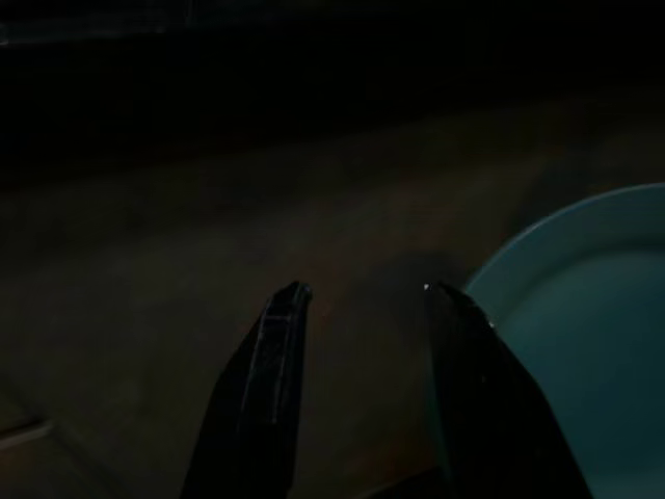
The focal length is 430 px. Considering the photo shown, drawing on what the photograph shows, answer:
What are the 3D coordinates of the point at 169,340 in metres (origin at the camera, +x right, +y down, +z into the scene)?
(-0.102, 0.057, 0.261)

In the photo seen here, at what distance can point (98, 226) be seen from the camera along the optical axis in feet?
0.707

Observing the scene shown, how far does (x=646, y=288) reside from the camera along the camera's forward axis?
20.3 centimetres

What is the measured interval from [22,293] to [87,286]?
3.2cm

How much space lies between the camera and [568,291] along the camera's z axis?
7.78 inches

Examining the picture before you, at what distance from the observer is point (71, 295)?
0.762 ft

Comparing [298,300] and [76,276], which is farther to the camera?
[76,276]

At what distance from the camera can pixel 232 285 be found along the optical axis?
253 millimetres

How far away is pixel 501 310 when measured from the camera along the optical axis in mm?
190

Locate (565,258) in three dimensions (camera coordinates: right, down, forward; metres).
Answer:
(0.104, 0.005, 0.190)

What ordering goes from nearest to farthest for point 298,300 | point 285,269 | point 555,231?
1. point 298,300
2. point 555,231
3. point 285,269

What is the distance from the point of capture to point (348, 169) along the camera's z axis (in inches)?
9.18

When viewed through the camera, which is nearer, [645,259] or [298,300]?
[298,300]

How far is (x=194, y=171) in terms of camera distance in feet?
0.702

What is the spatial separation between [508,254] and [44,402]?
28.3 centimetres

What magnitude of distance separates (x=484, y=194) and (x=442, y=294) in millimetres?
172

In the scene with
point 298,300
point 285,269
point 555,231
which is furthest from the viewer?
point 285,269

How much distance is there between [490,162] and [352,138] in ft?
0.287

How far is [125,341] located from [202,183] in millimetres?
113

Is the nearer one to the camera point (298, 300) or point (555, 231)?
point (298, 300)

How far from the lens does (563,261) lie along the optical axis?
0.190 metres

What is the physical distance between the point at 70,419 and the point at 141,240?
139 millimetres

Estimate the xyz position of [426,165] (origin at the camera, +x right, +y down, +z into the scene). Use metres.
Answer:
(0.052, -0.047, 0.242)
